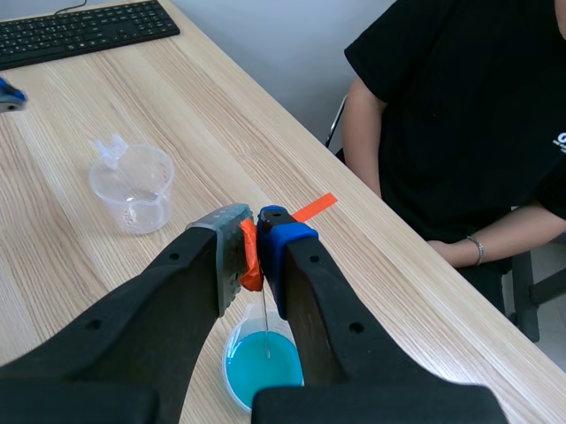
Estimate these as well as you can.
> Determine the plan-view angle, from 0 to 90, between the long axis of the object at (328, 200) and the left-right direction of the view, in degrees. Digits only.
38
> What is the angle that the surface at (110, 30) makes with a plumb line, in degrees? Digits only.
85
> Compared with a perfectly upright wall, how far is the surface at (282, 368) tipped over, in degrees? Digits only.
75
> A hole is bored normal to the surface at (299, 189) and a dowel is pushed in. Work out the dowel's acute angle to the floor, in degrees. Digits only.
90
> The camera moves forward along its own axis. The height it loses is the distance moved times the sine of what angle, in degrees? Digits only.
55
